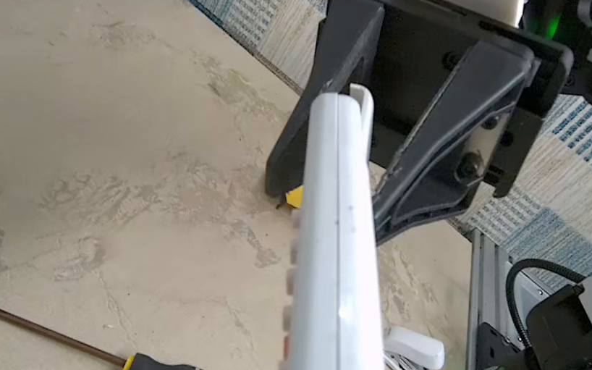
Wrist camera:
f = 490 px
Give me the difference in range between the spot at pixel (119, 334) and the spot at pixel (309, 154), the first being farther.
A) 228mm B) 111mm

A

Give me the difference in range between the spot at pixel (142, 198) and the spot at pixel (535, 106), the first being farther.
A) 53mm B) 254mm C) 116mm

B

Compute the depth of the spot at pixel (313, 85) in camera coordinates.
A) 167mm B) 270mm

A

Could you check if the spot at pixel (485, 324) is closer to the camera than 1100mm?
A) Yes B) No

A

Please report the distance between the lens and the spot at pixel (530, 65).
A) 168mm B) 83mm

A

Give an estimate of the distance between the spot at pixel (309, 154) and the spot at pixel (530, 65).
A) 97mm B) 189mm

A

